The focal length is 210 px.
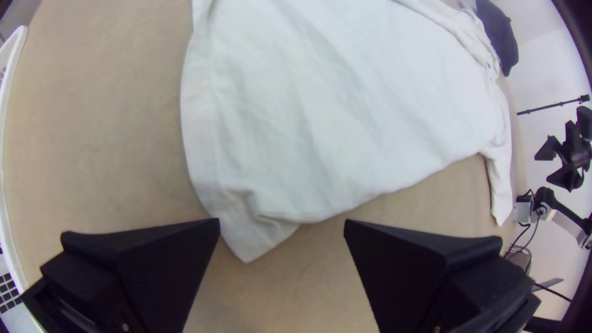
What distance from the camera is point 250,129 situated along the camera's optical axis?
0.434 feet

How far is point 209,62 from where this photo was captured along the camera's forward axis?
0.418 feet

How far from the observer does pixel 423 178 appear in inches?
6.74

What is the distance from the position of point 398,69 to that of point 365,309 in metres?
0.23

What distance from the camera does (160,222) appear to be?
0.375 ft

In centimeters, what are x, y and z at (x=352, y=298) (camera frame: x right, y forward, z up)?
(5.9, 14.5, -10.5)

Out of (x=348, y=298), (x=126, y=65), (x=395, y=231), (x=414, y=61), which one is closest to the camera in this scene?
(x=395, y=231)

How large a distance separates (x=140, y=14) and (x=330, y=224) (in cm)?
23.1

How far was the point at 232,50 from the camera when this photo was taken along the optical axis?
0.13 meters

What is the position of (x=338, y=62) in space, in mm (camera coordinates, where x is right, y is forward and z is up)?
(47, 153, 88)

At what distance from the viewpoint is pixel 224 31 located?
0.429 feet

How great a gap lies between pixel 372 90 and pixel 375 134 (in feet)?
0.13

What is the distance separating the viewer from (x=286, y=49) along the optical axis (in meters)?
0.14

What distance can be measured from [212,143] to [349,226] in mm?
92

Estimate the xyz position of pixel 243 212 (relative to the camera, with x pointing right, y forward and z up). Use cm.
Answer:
(-2.3, 12.8, -2.6)

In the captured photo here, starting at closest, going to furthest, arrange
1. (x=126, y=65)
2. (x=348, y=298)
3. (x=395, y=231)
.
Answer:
(x=395, y=231), (x=126, y=65), (x=348, y=298)

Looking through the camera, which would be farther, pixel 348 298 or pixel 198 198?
pixel 348 298

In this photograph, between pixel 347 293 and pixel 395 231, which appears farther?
pixel 347 293

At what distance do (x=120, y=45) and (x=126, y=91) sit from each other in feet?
0.15

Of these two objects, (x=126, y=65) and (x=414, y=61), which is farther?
(x=414, y=61)

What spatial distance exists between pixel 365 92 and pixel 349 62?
0.095ft

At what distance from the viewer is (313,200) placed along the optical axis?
14.0 cm

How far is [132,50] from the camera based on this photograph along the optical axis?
11.2 cm
